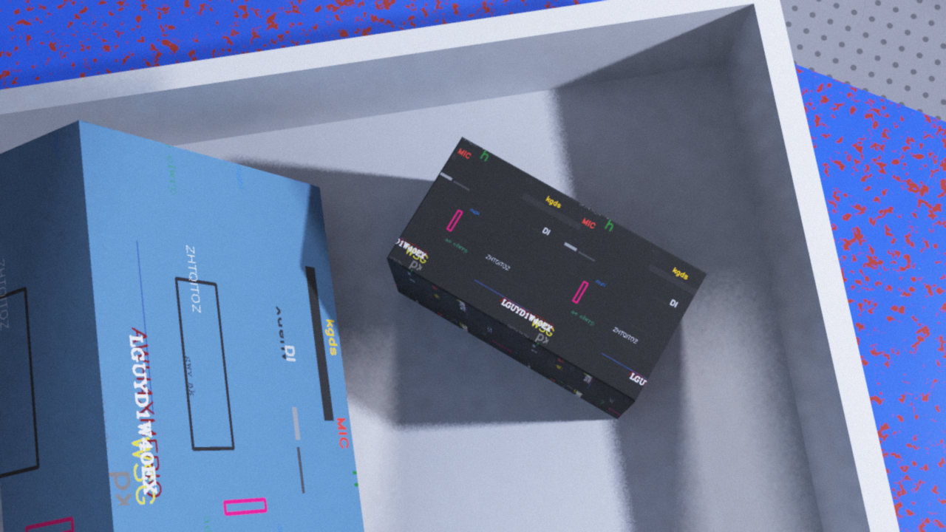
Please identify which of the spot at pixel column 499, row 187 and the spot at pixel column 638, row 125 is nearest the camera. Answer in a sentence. Of the spot at pixel column 499, row 187 and the spot at pixel column 638, row 125, the lower depth value goes to the spot at pixel column 499, row 187.
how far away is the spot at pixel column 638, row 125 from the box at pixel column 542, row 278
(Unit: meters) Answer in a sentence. The distance separating the box at pixel column 542, row 278 and the spot at pixel column 638, row 125 is roughly 0.131 m.
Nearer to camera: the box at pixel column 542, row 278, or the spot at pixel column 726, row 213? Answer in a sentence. The box at pixel column 542, row 278 and the spot at pixel column 726, row 213 differ in depth, and the closer of them is the box at pixel column 542, row 278.
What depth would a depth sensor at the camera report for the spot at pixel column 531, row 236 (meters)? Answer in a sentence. The estimated depth of the spot at pixel column 531, row 236 from the camera is 0.531 m.
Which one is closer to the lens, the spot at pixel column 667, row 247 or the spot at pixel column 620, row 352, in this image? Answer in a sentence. Comparing the spot at pixel column 667, row 247 and the spot at pixel column 620, row 352, the smaller distance from the camera belongs to the spot at pixel column 620, row 352.
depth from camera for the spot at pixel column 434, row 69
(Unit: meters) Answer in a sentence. Measured from the camera, the spot at pixel column 434, row 69 is 0.575 m away.
